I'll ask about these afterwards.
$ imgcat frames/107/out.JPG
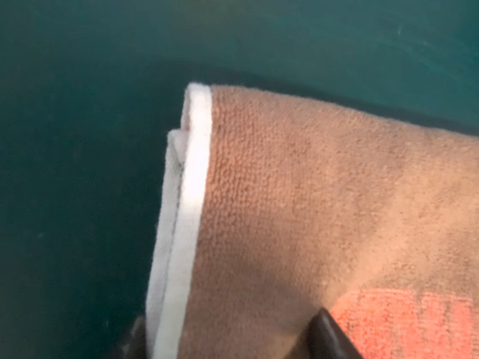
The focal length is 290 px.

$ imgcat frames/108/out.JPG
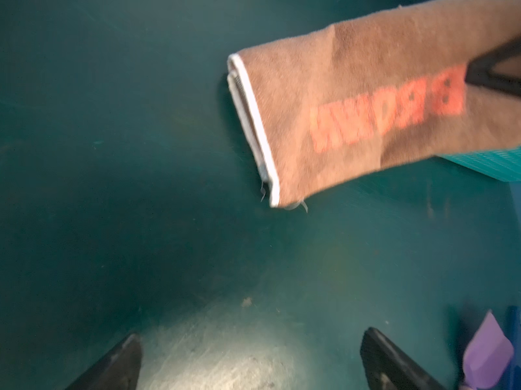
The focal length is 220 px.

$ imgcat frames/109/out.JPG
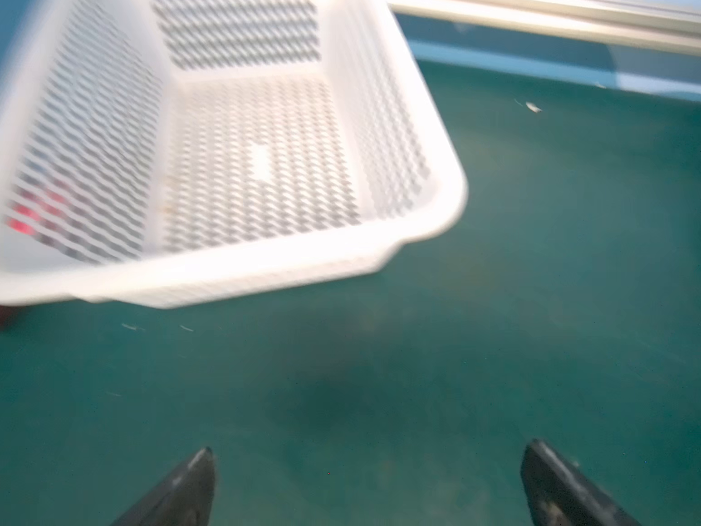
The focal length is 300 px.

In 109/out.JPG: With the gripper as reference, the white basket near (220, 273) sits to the left.
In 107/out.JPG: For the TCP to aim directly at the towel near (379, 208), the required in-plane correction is 2.0 inches to the right and 1.0 inches up.
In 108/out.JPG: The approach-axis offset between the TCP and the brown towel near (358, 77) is 6.0 inches.
